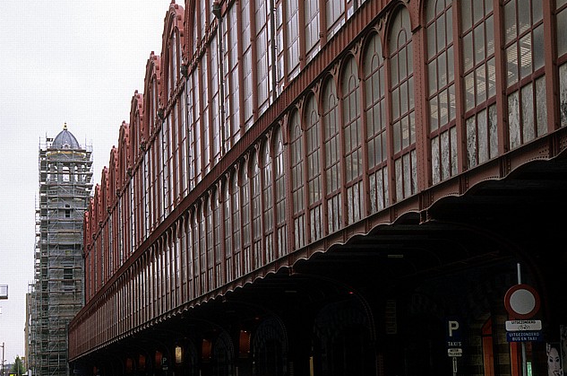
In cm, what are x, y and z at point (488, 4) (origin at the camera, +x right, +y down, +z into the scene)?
(367, -328, 2008)

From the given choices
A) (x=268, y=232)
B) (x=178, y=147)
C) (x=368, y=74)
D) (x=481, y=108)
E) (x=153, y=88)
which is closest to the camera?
(x=481, y=108)

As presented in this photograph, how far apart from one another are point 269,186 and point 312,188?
6.22 metres

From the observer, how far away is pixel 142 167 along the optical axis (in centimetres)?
7952

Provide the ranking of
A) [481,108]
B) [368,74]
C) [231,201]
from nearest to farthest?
[481,108]
[368,74]
[231,201]

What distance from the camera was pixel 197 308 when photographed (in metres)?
50.7

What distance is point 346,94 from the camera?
29.4 m

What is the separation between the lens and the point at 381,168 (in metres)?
26.0

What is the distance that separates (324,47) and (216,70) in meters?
20.3

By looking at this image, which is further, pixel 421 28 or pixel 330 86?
pixel 330 86

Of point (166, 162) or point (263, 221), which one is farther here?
point (166, 162)

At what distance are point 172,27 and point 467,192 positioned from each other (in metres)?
48.2

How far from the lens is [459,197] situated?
20708mm

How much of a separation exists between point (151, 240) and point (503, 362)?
1649 inches

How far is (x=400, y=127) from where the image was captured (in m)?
24.8

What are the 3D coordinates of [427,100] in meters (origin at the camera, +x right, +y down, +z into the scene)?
(2.96, -1.80, 23.04)

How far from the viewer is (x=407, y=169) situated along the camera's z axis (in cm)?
2421

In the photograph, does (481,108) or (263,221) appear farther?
(263,221)

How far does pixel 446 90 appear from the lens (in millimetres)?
22019

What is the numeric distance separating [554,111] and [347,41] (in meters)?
12.6

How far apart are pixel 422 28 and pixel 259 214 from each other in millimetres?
17635

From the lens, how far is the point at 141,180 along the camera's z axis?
79.3m

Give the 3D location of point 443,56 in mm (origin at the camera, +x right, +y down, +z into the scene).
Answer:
(3181, -2612, 22300)
